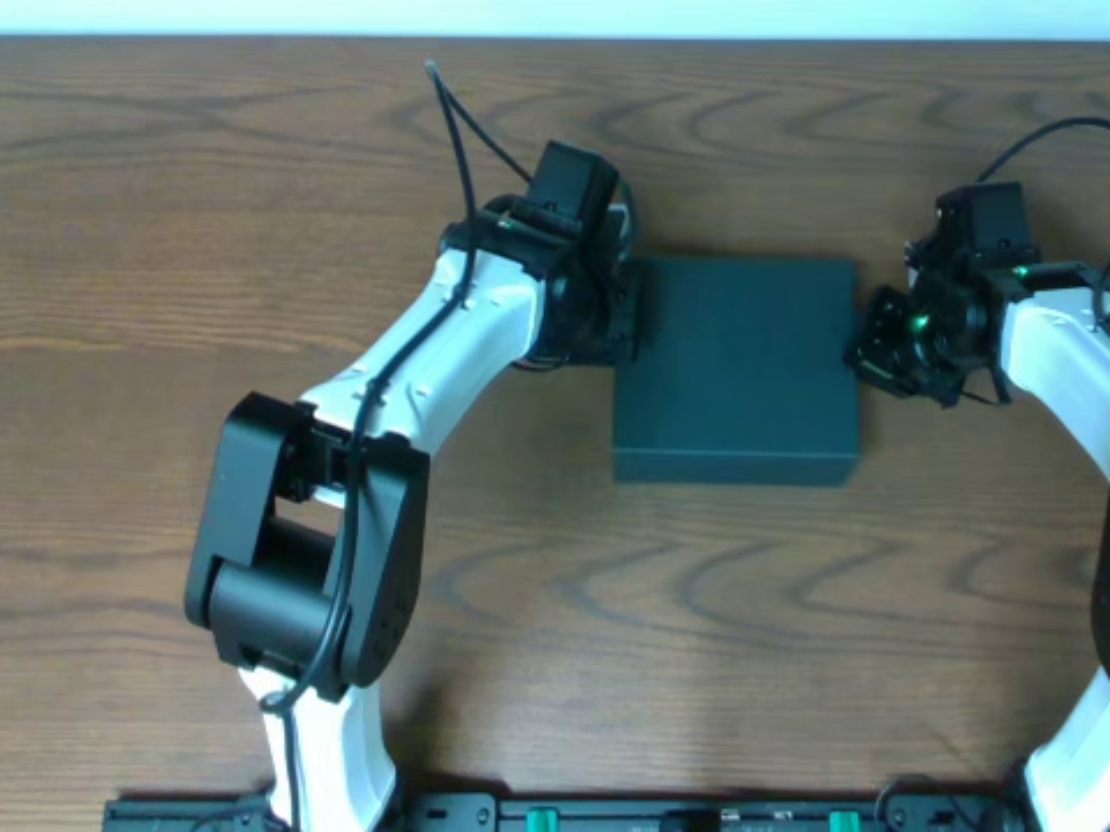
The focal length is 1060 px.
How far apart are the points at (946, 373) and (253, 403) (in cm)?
51.1
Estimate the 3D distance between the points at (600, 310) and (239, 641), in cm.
37.2
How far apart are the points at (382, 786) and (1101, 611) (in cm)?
44.6
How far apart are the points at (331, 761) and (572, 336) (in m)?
0.333
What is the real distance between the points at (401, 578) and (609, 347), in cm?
34.4
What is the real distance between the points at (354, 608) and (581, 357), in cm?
37.0
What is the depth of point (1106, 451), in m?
0.551
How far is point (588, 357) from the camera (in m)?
0.815
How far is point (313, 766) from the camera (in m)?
0.590
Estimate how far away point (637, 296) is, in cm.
81.1
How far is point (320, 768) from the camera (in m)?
0.592
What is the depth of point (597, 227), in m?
0.737
